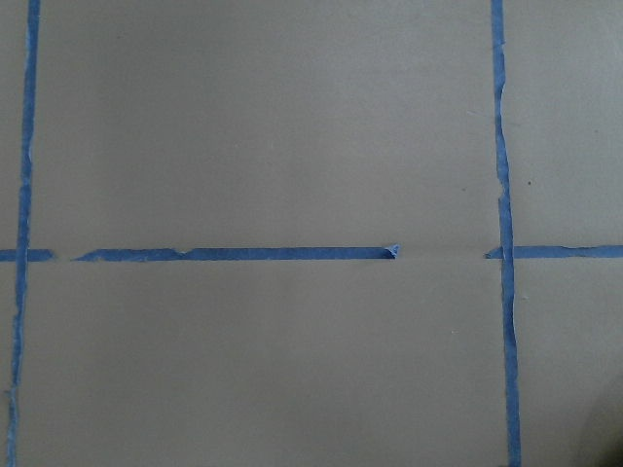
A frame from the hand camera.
Q: Along the viewing direction, how far away is point column 33, row 415? Use cm.
A: It's 35.3 cm away.
Q: Please compute the straight-line distance between point column 33, row 415 and point column 467, row 290. Use cm.
A: 35.9 cm
Q: In this picture, how far from the camera is point column 84, row 79? Use cm.
A: Looks like 37.9 cm.
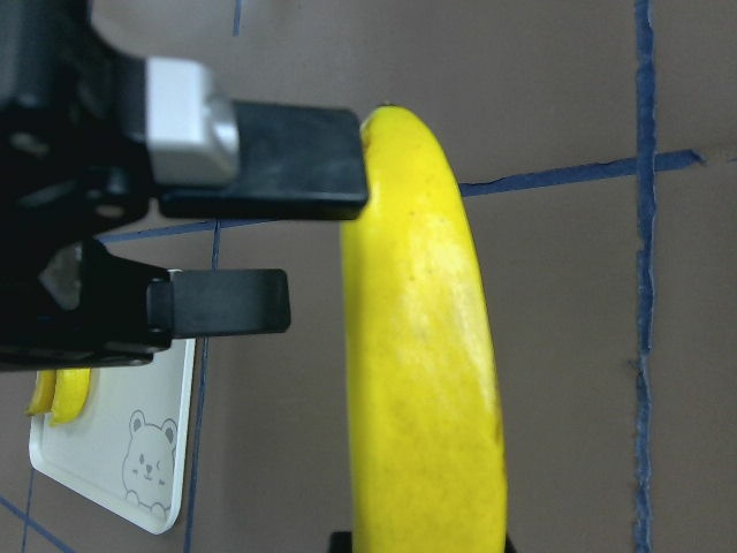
Q: Along the viewing direction, how far away is point column 281, row 498? Use cm.
A: It's 44.0 cm away.
Q: Please compute the straight-line distance between point column 598, row 152 and point column 387, row 365. Use cm.
A: 25.8 cm
Q: In this picture, how far from the camera is point column 387, row 365? Use cm.
A: Looks like 10.8 cm.
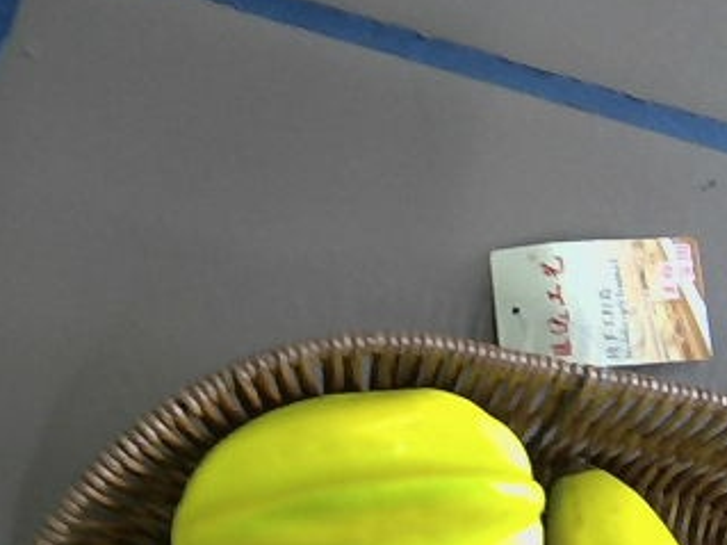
Q: Along the viewing direction, how far away is point column 254, row 543? Use cm.
A: It's 27.4 cm away.
Q: Please compute the straight-line distance between point column 598, row 67 and point column 14, row 329. Use cm.
A: 21.2 cm
Q: In this picture, how far from the camera is point column 313, row 249? Use cm.
A: Looks like 34.6 cm.
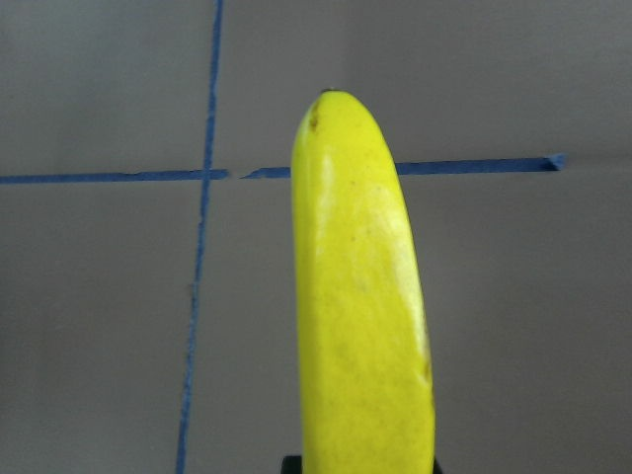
Q: Along the viewing direction, how far away is point column 359, row 198? Use cm.
A: It's 12.4 cm away.
Q: Please compute the straight-line distance between point column 239, row 16 and point column 359, row 198. Use cm.
A: 39.5 cm
Q: In this picture, how far from the camera is point column 378, row 269? Use cm.
A: Looks like 11.7 cm.
